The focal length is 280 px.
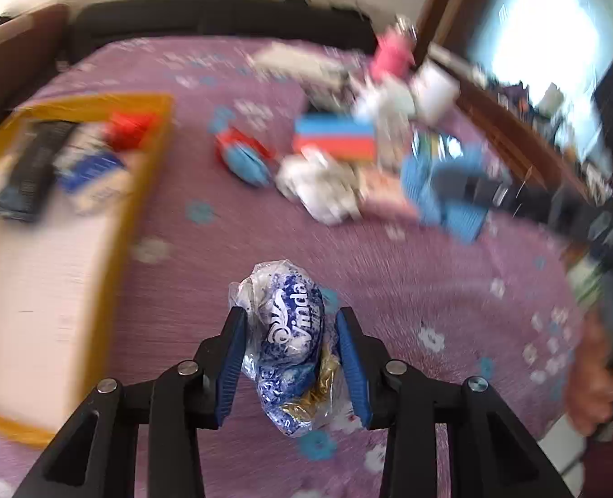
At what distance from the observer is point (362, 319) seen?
0.619 ft

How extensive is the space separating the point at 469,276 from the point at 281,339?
0.734ft

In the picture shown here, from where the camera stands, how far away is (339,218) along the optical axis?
23.7cm

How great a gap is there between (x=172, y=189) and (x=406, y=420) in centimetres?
22.9

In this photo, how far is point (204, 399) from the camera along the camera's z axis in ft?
0.219

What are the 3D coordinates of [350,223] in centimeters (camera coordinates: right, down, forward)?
(3.9, -2.2, 24.3)

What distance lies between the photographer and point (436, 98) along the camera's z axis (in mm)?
432

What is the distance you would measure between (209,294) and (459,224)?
156 millimetres

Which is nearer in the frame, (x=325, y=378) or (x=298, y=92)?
(x=325, y=378)

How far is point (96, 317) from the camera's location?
0.108 metres

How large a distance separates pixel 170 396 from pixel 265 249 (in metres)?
0.147

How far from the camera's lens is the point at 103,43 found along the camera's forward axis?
34.26 inches

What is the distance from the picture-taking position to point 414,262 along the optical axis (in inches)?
9.34

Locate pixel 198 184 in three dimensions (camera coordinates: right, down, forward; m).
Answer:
(-0.093, -0.056, 0.224)

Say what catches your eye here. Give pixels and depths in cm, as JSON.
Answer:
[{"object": "blue-and-white Vinda tissue pack", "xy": [294, 336], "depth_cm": 11.2}]

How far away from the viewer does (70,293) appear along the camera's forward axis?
13.2 cm

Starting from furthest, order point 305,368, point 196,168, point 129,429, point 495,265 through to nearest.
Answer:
point 495,265
point 196,168
point 305,368
point 129,429

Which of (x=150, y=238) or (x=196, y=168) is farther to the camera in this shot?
(x=196, y=168)
